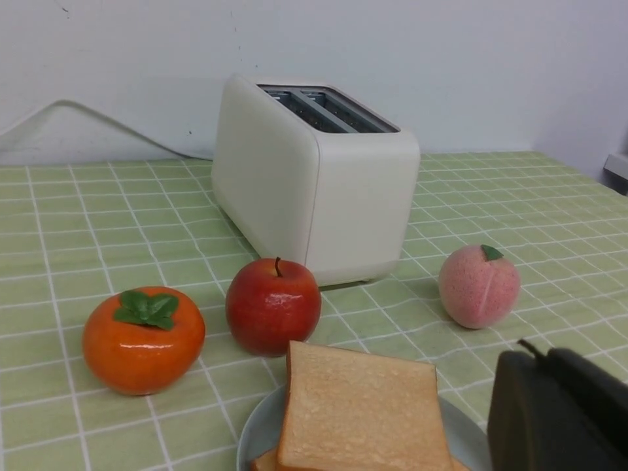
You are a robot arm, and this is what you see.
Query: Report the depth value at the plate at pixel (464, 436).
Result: The plate at pixel (464, 436) sits about 43.4 centimetres away.
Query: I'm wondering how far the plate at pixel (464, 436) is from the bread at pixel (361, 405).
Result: Roughly 8.9 centimetres.
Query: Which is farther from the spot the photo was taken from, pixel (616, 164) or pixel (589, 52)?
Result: Pixel (616, 164) is the more distant one.
